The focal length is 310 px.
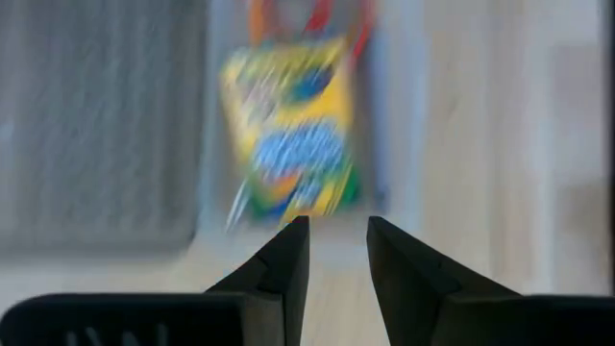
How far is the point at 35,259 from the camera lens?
0.21m

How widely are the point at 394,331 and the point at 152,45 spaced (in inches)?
9.38

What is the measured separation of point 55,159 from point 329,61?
0.20 m

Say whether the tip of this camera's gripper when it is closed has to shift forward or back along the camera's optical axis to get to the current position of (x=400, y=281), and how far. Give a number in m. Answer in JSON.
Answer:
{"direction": "back", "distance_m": 0.035}

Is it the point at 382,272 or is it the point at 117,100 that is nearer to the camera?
the point at 382,272

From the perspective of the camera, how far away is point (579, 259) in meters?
0.23

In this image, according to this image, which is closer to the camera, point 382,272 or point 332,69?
point 382,272

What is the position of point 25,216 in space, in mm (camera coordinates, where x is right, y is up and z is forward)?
(-198, -28, 214)

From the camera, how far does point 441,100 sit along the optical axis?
0.23m

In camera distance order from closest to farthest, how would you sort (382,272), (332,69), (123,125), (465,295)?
(465,295)
(382,272)
(332,69)
(123,125)

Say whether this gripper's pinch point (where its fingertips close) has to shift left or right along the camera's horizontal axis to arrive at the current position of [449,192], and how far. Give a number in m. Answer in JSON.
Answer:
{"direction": "right", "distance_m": 0.091}

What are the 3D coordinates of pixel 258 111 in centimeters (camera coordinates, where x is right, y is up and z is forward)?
(-2.9, 3.7, 17.9)

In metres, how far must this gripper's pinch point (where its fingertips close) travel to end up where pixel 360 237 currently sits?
0.12

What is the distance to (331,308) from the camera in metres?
0.22

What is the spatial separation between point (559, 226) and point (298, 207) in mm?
200

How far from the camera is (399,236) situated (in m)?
0.09

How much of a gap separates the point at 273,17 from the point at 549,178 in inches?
9.36

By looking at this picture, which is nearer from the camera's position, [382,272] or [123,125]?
[382,272]

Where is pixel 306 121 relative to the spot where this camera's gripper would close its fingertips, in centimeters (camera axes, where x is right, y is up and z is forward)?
(-1.3, 5.0, 7.0)

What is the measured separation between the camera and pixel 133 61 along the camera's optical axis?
0.22m

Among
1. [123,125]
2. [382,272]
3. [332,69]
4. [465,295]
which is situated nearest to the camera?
[465,295]

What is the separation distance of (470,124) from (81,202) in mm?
285

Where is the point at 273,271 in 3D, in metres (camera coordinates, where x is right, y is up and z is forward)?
(-0.008, -0.020, 0.065)

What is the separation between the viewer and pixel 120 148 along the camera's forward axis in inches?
8.54

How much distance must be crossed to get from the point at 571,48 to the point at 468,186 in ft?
0.45

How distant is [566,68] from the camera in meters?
0.24

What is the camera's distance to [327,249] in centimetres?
22.1
